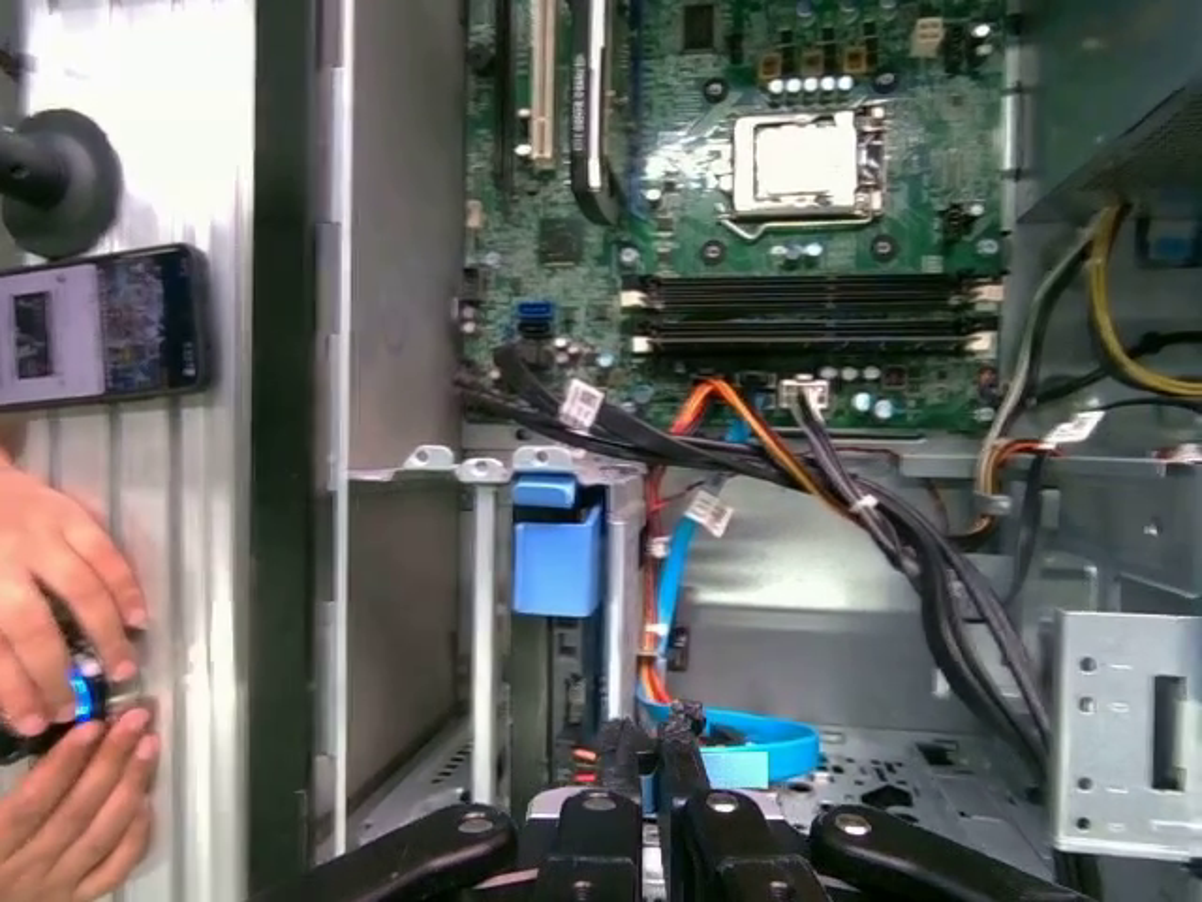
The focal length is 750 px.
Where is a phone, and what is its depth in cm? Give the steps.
Location: (104, 326)
Edges: (93, 255), (109, 397)
Apparent size = √((109 − 93)² + (397 − 255)²) = 143 px
Actual size ≈ 7.9 cm
Depth = focal length × actual size ÷ apparent size = 750 × 7.9 ÷ 143 = 41.4 cm
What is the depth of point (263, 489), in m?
0.209
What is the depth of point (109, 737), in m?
0.400
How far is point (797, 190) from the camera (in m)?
0.332
